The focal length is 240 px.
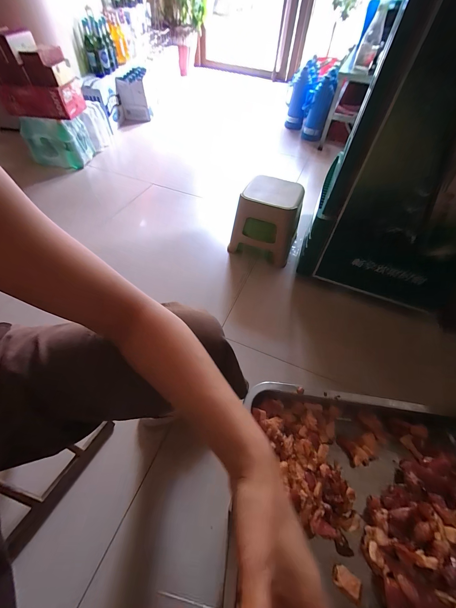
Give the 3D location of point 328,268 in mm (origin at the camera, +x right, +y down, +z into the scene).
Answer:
(387, -137, 941)

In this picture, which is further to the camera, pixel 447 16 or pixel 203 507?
pixel 203 507

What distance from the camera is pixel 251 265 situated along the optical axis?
1.168m

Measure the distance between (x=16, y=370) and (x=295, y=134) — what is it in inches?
96.67

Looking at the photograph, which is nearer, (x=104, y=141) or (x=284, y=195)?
(x=284, y=195)

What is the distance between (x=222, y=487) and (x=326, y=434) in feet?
1.616

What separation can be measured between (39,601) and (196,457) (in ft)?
1.330

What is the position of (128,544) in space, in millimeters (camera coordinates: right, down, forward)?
(-244, 590, 601)

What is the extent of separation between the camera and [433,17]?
47.7cm

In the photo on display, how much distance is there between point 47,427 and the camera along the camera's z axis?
393 millimetres

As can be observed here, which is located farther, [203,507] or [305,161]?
[305,161]

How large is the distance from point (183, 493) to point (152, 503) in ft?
0.278

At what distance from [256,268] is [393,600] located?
3.372ft

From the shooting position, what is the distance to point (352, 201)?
2.597ft

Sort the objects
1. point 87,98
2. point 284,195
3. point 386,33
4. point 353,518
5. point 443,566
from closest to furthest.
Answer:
point 443,566 < point 353,518 < point 284,195 < point 386,33 < point 87,98

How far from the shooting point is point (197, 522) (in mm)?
622

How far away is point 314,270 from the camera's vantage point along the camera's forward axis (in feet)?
3.211

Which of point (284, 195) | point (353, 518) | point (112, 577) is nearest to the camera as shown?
point (353, 518)

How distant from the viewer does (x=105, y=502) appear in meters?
0.659

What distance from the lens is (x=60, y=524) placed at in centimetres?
61.7

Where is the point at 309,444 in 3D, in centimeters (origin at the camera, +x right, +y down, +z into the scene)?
(11.0, 18.8, 32.8)

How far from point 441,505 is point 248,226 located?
980 mm

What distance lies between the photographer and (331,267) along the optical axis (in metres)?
0.934
